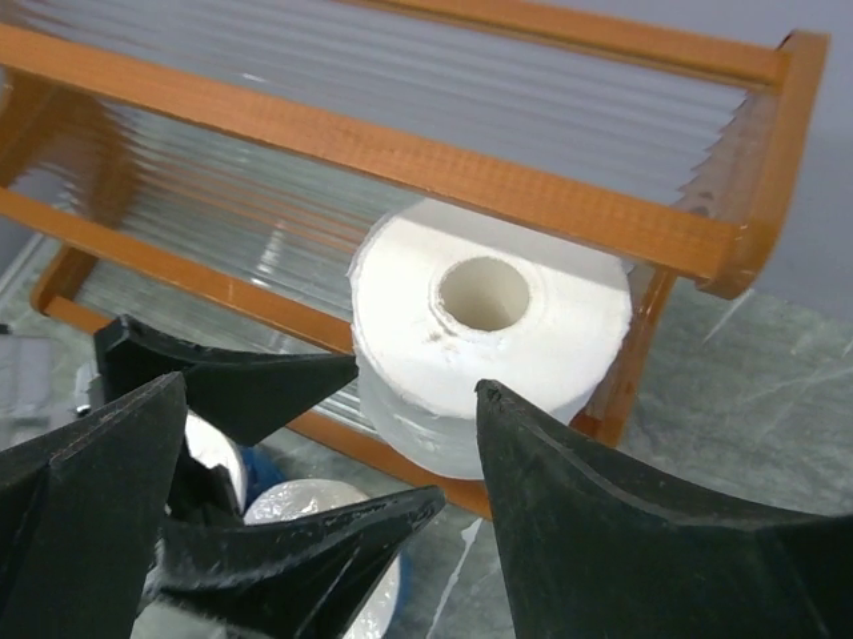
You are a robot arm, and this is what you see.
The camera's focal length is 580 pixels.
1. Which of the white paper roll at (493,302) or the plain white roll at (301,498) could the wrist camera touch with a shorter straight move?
the white paper roll
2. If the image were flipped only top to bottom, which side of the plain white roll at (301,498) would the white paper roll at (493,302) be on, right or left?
right
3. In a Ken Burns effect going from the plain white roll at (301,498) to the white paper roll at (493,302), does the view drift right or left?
right
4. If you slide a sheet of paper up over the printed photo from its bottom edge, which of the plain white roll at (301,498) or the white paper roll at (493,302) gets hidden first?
the plain white roll
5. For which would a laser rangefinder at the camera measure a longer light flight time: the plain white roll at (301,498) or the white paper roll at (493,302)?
the plain white roll
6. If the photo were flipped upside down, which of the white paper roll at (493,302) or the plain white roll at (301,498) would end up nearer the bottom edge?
the white paper roll
